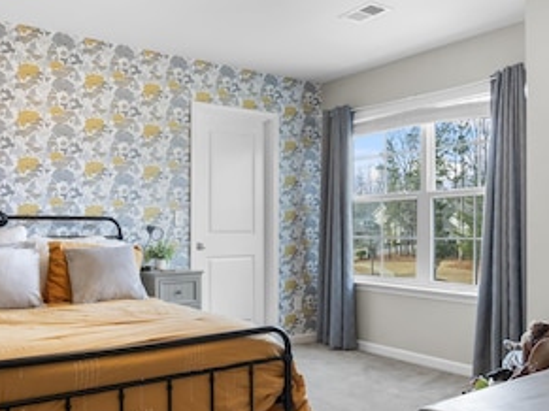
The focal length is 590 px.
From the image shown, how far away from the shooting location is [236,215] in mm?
5285

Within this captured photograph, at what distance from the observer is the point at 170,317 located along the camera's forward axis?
296 centimetres

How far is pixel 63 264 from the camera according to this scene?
3.69 m

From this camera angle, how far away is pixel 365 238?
5.44 meters

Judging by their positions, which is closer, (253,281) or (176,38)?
(176,38)

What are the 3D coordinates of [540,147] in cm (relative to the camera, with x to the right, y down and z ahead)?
(158, -33, 357)

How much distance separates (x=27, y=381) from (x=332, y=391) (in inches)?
93.8

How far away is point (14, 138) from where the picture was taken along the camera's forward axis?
13.5 feet

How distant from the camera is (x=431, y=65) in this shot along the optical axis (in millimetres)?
4753

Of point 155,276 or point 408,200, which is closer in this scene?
point 155,276

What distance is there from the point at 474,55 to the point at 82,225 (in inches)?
124

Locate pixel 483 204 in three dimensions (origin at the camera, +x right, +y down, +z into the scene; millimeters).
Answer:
(1551, 3, 4415)

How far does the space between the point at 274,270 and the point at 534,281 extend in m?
2.43

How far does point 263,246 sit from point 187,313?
2413 millimetres

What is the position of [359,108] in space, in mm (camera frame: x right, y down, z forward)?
(755, -853, 5363)

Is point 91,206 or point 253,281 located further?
point 253,281

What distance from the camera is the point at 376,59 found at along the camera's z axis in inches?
197

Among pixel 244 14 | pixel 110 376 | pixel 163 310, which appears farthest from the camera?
pixel 244 14

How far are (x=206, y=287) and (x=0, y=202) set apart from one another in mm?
1814

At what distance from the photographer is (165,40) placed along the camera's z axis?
14.9ft

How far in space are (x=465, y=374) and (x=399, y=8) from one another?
262 centimetres

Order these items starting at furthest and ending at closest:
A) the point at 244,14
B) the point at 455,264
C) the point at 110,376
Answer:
the point at 455,264 > the point at 244,14 > the point at 110,376

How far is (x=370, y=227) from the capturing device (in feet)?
17.7
